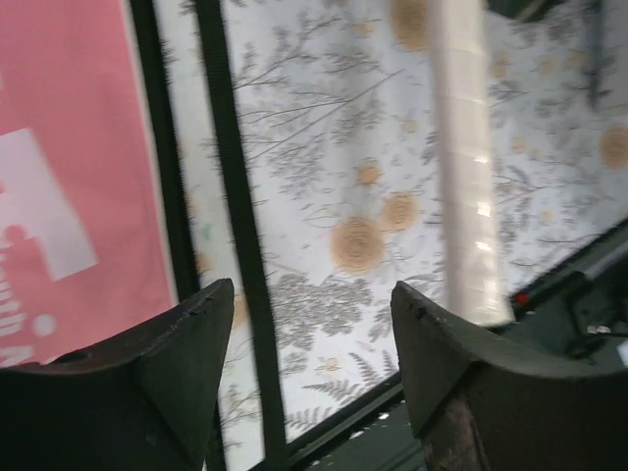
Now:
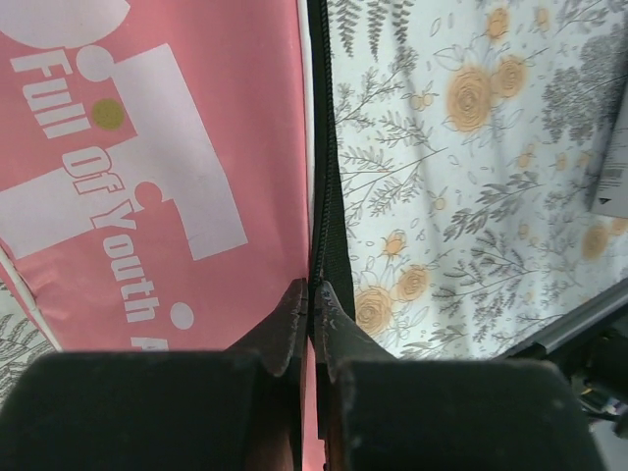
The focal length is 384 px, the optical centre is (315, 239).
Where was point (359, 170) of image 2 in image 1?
[313, 103]
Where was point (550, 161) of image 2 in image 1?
[531, 66]
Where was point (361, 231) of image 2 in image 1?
[329, 163]
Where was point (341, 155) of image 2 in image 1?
[291, 92]
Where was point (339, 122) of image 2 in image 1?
[281, 62]
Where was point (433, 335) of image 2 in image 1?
[436, 266]
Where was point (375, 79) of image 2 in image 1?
[309, 17]
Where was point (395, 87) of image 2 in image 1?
[332, 20]
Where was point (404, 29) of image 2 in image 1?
out of view
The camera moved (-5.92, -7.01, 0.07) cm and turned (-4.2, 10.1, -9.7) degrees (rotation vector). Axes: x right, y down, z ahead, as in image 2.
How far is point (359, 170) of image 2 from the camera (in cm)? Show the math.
In image 1: (313, 103)
Lens distortion: small
Corrected for the turn = (313, 103) rotated by (4.2, -10.1, 9.7) degrees = (270, 65)
Disparity in y = 65 - 170 = -105 px
Pixels from centre = 65 - 239 = -174 px
Depth = (focal length × move down - pixels from centre × move ahead) / disparity = (384 × (-7.01) - (-174) × 0.07) / (-105) = (-2691.84 - (-12.18)) / (-105) = -2679.66 / (-105) = 25.5 cm
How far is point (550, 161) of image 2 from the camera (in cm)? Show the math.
In image 1: (531, 66)
Lens distortion: small
Corrected for the turn = (531, 66) rotated by (4.2, -10.1, 9.7) degrees = (481, 79)
Disparity in y = 79 - 161 = -82 px
Pixels from centre = 79 - 239 = -160 px
Depth = (focal length × move down - pixels from centre × move ahead) / disparity = (384 × (-7.01) - (-160) × 0.07) / (-82) = (-2691.84 - (-11.2)) / (-82) = -2680.64 / (-82) = 32.7 cm
